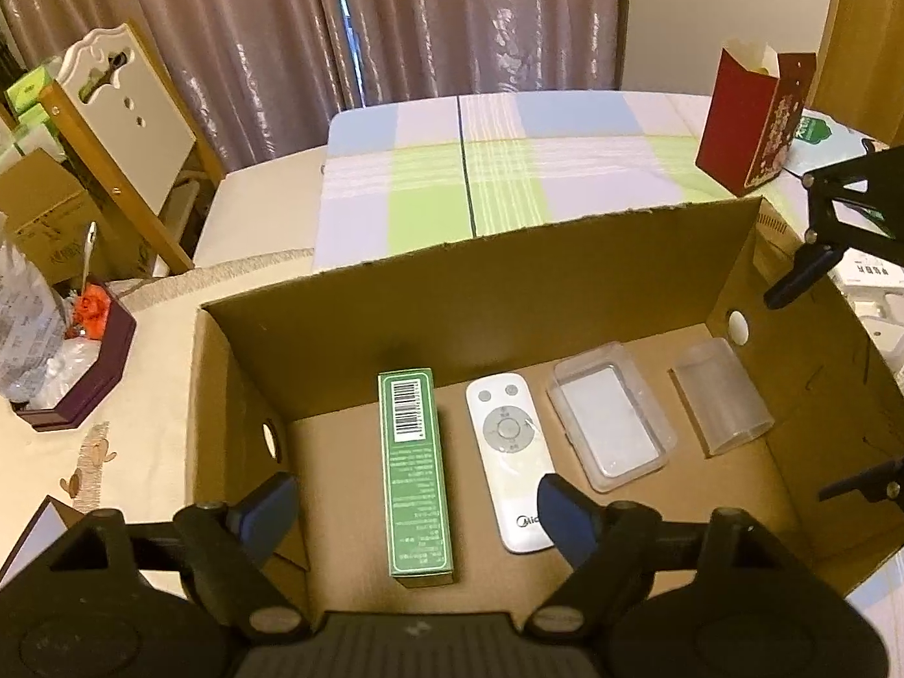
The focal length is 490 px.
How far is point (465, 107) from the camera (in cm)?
52.0
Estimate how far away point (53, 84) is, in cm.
52.1
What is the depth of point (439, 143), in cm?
47.9
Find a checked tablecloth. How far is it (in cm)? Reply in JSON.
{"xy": [493, 165], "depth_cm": 45.0}
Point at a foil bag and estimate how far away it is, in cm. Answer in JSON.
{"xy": [39, 346], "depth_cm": 68.0}
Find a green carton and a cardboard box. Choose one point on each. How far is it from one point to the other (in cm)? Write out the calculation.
Green carton: pixel (418, 470), depth ≈ 23.8 cm
Cardboard box: pixel (493, 255), depth ≈ 23.2 cm
Gap in the image plane ≈ 11.2 cm
Depth gap = 23.8 − 23.2 = 0.6 cm
Distance = √(gap in the image plane² + depth gap²) = √(11.2² + 0.6²) = 11.2 cm
